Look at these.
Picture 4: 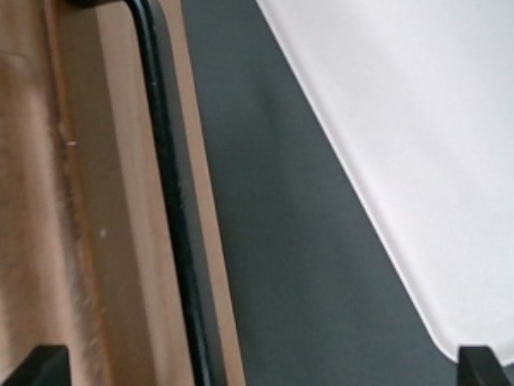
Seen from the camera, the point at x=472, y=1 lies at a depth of 416 millimeters.
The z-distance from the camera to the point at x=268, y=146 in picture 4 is 474 millimeters.
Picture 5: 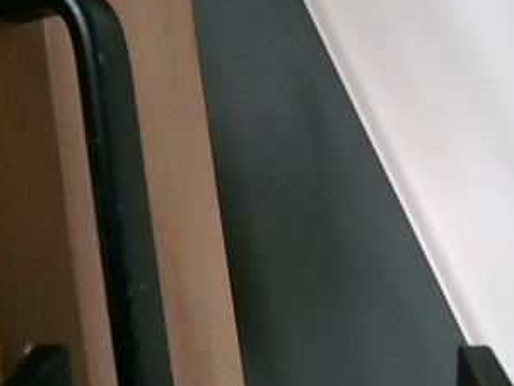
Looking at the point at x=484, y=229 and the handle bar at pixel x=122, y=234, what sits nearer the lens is the handle bar at pixel x=122, y=234.
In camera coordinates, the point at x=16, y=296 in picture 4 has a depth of 195 millimeters.
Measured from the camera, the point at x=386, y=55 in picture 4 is 438 millimeters away.
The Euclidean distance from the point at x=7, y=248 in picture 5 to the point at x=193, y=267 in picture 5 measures 88 millimeters.
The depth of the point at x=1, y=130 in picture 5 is 153 millimeters.
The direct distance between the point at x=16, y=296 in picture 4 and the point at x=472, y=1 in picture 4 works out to 342 millimeters.
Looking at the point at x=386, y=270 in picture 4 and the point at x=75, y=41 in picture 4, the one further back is the point at x=386, y=270 in picture 4.
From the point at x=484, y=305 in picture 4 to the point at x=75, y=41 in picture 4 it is 326 millimeters.
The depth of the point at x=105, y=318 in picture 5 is 178 millimeters.
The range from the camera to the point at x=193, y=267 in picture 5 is 232 millimeters.
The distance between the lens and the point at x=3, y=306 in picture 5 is 149 millimeters.
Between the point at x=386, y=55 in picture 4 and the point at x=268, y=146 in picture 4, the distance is 106 millimeters.
